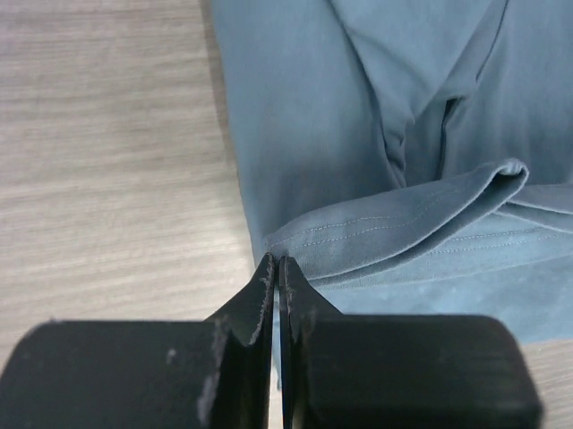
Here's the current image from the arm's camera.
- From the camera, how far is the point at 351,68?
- 196 millimeters.
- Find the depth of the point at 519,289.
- 230 millimeters.
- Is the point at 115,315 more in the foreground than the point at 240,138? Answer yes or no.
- No.
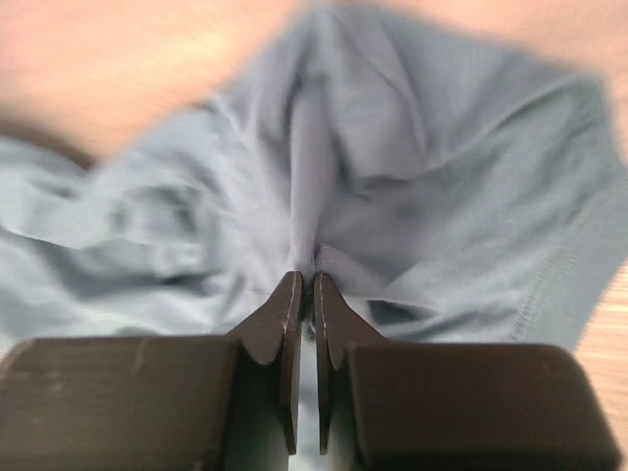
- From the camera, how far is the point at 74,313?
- 296 millimeters.
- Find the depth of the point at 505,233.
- 191 millimeters.
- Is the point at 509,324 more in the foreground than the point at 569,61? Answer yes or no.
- No.
